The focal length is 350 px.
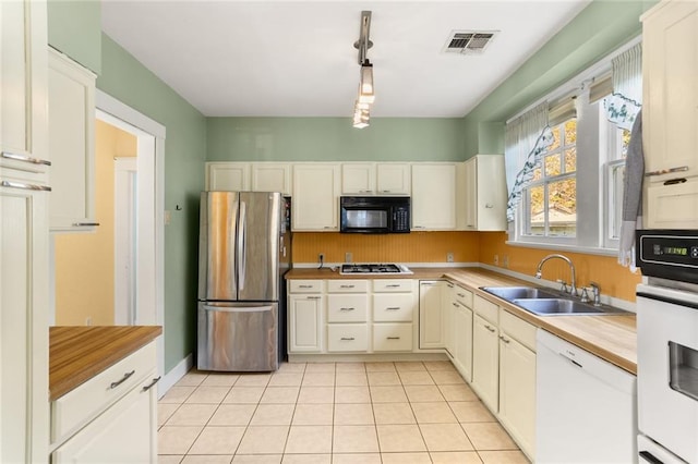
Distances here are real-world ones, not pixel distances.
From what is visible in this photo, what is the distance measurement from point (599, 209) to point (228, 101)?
3248 millimetres

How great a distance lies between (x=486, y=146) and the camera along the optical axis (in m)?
3.56

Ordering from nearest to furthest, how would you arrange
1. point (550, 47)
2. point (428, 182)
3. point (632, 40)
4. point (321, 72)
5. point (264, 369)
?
point (632, 40), point (550, 47), point (321, 72), point (264, 369), point (428, 182)

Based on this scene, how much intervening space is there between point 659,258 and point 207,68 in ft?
9.61

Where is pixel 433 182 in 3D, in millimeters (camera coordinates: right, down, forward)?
(940, -552, 3871)

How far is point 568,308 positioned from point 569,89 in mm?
1546

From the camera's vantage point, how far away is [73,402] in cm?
110

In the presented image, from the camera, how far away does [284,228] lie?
3.47 metres

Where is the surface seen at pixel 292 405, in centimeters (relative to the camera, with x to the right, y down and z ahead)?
(-44, 135, 270)

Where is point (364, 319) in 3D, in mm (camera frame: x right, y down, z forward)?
(160, 886, 3512)

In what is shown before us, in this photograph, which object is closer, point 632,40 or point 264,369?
point 632,40

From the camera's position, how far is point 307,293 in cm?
350

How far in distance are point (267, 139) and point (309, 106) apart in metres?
0.66

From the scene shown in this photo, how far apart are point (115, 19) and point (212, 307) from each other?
2.31m

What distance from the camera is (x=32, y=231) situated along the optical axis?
0.85 meters

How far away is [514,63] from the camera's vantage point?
2.62m

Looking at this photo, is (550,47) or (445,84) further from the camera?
(445,84)

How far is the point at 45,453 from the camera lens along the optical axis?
92 centimetres

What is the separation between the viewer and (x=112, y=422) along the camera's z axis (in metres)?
1.29

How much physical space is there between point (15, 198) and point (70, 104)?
0.86 metres

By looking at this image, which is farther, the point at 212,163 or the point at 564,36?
the point at 212,163

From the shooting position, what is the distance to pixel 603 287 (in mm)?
2197

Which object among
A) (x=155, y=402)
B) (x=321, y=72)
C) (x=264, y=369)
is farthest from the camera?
(x=264, y=369)
